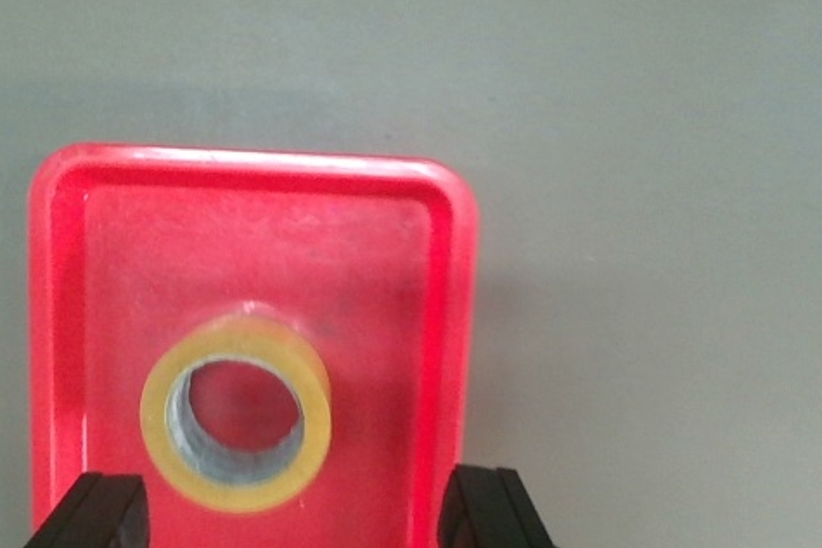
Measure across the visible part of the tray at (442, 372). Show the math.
Physical span: about 26.5 cm
Edge pixels: (32, 402), (463, 420)
Span in the image = sqrt((463 - 32)^2 + (420 - 402)^2) = 431 px
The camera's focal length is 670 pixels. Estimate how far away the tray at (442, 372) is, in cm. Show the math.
Depth = focal length * physical span / span in the image = 670 * 26.5 / 431 = 41.2 cm
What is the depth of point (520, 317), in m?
0.430
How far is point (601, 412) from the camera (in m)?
0.437
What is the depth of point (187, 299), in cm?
42.9
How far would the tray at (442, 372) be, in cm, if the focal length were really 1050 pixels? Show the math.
Depth = focal length * physical span / span in the image = 1050 * 26.5 / 431 = 64.6 cm
